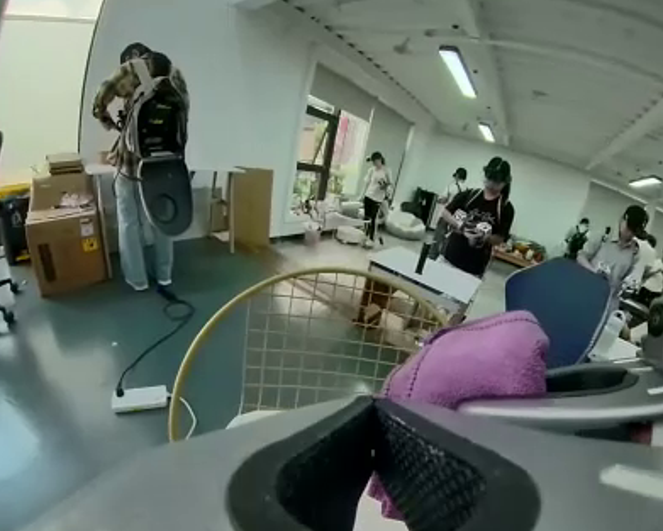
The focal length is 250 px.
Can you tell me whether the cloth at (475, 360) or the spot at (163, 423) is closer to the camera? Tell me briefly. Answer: The cloth at (475, 360), it seems.
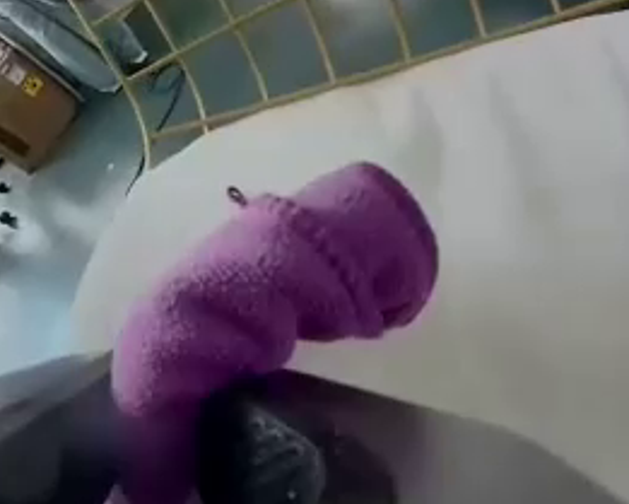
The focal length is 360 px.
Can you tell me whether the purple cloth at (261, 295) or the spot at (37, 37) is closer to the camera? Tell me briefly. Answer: The purple cloth at (261, 295), it seems.
